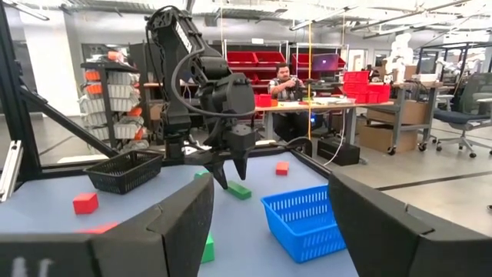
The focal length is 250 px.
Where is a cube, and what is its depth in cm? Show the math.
Pixel: (86, 204)
Opposite edges: (85, 193), (85, 213)
Span in the image = 213 - 193 = 20 px
Real span ≈ 3.7 cm
Depth = focal length · real span / span in the image = 250 · 3.7 / 20 = 46.2 cm
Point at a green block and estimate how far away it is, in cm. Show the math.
Pixel: (236, 189)
Opposite edges: (228, 185), (250, 197)
Span in the image = √((250 - 228)² + (197 - 185)²) = 25 px
Real span ≈ 5.6 cm
Depth = focal length · real span / span in the image = 250 · 5.6 / 25 = 56.0 cm
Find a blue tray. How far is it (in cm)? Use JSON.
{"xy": [303, 225], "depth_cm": 41.8}
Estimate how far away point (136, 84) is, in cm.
284.0
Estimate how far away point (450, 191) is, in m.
2.332
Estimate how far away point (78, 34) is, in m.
4.464
